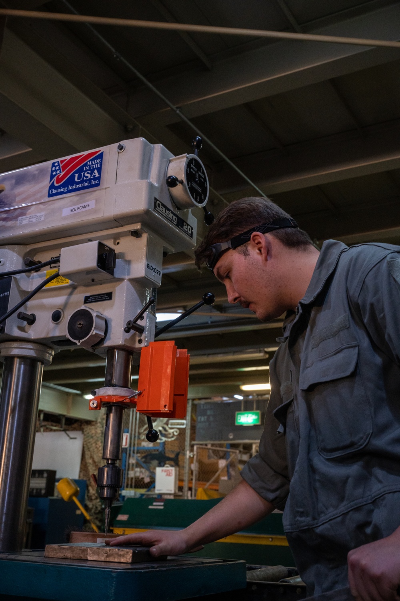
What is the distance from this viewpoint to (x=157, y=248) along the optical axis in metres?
1.45

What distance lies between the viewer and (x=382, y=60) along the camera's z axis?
93.4 inches

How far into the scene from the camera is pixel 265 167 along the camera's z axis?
3453 mm

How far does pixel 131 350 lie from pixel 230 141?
2314 millimetres

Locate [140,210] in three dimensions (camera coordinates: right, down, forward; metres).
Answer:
(-0.15, -0.23, 1.35)

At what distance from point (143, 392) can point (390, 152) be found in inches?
96.4

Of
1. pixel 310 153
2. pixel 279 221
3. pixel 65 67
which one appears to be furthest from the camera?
pixel 310 153

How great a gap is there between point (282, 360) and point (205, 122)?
7.28 ft

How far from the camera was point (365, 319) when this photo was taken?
98cm

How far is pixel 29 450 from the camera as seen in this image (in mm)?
1497

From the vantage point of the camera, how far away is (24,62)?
227 centimetres

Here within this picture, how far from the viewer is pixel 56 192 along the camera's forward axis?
152 cm

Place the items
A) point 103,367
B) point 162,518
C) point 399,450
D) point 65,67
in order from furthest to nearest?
1. point 103,367
2. point 162,518
3. point 65,67
4. point 399,450

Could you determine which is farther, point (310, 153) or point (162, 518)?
point (162, 518)

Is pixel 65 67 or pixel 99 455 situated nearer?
pixel 65 67

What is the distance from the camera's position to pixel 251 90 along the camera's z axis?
2.61 metres

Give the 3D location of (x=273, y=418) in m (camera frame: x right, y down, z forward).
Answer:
(0.19, 0.31, 1.39)

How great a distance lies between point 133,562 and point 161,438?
6962 millimetres

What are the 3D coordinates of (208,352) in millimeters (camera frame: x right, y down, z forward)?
(107, 676, 6867)

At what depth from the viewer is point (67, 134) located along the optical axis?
2572 mm

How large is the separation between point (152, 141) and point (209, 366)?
5.40m

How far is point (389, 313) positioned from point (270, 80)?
1960mm

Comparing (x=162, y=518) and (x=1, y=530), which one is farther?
(x=162, y=518)
